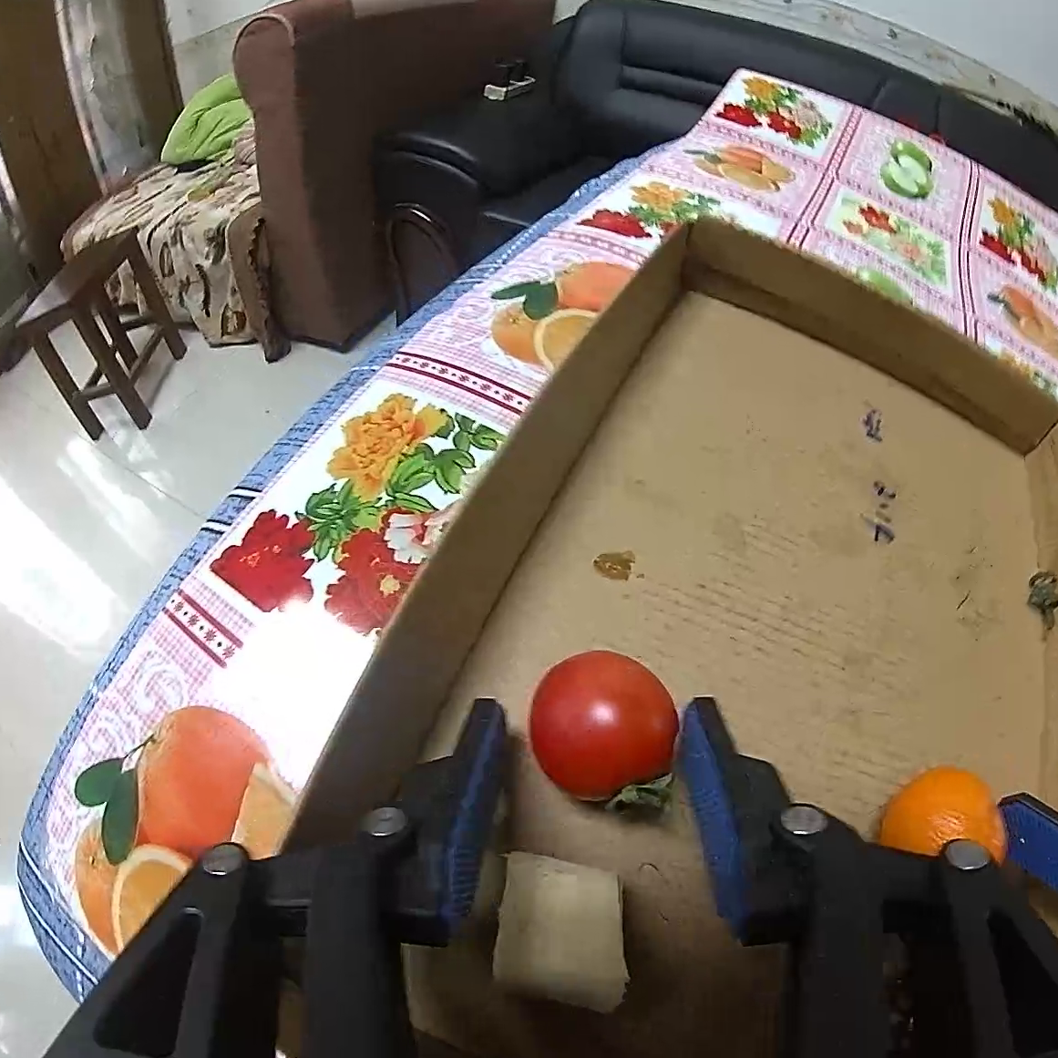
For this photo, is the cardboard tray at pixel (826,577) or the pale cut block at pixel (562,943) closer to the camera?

the pale cut block

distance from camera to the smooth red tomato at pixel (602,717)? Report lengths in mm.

112 mm

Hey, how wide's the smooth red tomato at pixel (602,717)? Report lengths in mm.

32 mm

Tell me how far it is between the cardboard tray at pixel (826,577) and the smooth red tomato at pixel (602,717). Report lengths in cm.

9 cm

